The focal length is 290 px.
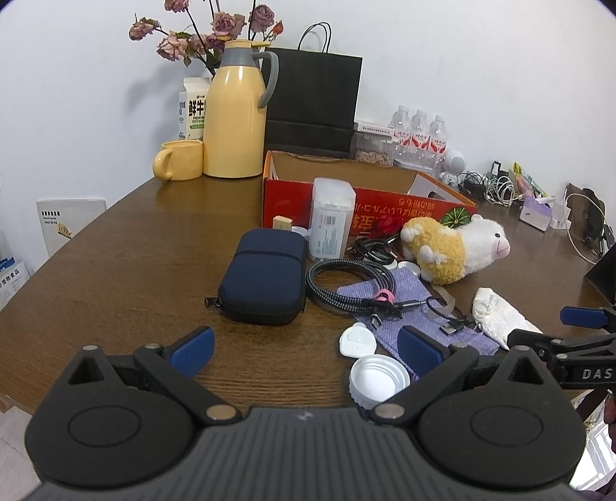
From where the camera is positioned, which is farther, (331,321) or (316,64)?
(316,64)

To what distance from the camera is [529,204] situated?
0.655 meters

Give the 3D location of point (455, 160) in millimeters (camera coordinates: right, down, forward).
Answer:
(468, -303, 784)

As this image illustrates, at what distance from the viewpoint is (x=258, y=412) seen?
0.193 ft

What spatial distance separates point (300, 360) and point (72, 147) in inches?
43.47

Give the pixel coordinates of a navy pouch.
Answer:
(264, 281)

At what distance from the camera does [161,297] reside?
24.2 cm

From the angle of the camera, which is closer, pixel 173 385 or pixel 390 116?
pixel 173 385

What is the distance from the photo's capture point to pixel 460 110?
760 mm

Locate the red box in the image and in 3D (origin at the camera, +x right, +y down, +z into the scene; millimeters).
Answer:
[370,193], at (82, -83, 363)

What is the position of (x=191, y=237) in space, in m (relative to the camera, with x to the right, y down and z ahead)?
(-0.146, -0.025, 0.346)

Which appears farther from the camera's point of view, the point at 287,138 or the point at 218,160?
the point at 287,138

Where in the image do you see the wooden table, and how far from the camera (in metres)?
(127, 270), 0.268 metres

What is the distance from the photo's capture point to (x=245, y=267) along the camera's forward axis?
25.5cm

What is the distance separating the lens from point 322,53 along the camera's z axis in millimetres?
598

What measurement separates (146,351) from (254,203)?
407mm

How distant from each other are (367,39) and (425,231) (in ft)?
2.295

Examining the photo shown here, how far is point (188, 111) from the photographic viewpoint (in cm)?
58.1

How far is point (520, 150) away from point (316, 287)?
1.073 meters

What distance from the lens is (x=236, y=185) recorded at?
0.553 meters
